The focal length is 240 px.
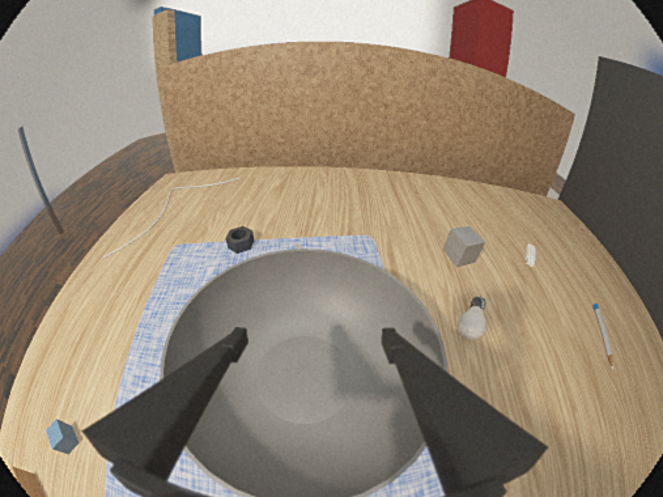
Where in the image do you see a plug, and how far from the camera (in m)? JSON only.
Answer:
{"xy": [530, 254], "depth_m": 0.288}

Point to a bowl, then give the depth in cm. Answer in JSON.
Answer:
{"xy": [305, 376], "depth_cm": 17.8}

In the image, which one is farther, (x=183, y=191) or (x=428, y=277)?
(x=183, y=191)

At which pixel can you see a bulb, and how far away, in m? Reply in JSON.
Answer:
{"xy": [474, 321], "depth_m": 0.191}

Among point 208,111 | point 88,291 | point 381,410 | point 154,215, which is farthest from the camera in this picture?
point 208,111

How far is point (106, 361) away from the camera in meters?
0.157

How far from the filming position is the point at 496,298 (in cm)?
24.4

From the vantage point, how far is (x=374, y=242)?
314 millimetres

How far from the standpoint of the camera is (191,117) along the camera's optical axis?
48.1 cm

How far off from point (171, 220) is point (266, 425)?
0.350 meters

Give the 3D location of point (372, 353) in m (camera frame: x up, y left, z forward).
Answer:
(-0.088, -0.034, 0.189)

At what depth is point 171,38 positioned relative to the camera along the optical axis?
63.6cm

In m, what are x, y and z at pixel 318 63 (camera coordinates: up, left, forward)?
(0.397, 0.028, 0.416)

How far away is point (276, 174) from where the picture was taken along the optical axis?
18.58 inches

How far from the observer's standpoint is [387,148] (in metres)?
0.546

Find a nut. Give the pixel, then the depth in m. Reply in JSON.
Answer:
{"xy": [242, 243], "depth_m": 0.284}

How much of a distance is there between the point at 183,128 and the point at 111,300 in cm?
48.5

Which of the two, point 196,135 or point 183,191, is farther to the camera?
point 196,135

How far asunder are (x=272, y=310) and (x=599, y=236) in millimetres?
782

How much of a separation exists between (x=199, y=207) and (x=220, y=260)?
0.160 meters

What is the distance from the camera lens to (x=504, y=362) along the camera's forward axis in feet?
0.596

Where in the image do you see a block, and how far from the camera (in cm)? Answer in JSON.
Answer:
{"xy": [463, 246], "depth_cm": 26.7}
